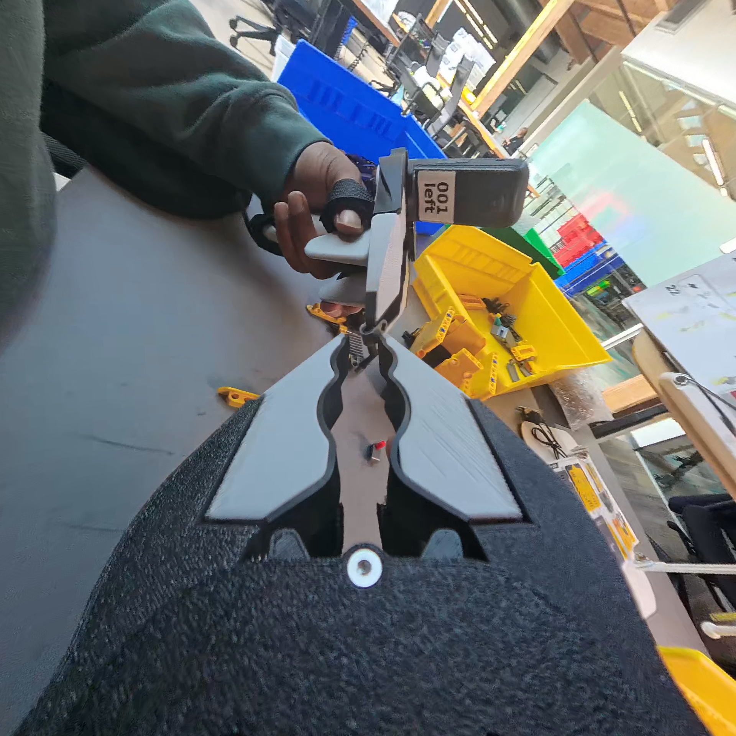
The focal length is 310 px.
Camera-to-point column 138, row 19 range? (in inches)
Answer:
8.2
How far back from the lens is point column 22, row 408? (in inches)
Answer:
5.5
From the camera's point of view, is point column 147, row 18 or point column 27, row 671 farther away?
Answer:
point column 147, row 18
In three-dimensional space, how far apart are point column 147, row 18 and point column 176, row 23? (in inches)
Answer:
0.7
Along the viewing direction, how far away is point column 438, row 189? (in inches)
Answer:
9.5
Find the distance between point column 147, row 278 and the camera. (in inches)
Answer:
8.2
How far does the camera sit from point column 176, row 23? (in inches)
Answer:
8.6
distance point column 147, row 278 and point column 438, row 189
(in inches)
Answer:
8.7
